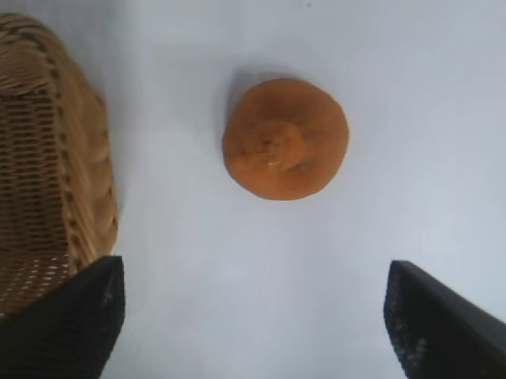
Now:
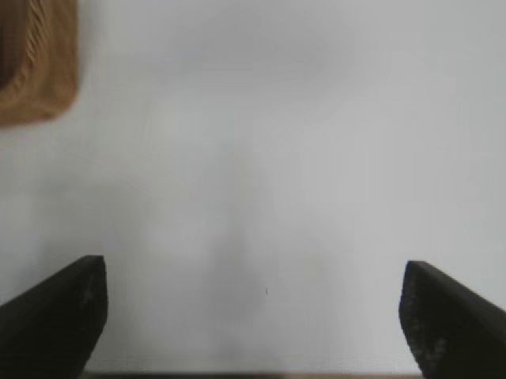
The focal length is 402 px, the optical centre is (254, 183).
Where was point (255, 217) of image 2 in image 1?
out of view
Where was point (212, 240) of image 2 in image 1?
out of view
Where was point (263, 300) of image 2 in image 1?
out of view
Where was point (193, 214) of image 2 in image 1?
out of view
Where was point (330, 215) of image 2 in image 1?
out of view
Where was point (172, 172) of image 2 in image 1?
[244, 355]
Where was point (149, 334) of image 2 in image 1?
out of view
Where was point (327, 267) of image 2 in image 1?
out of view
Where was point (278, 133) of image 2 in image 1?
[354, 325]
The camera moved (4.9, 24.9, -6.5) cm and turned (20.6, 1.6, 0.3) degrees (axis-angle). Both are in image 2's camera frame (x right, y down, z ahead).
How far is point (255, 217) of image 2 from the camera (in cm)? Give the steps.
Match in image 1: out of view, so can't triangulate
Estimated depth: about 30.0 cm
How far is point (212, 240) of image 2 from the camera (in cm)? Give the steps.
Match in image 1: out of view, so can't triangulate
Estimated depth: about 29.9 cm
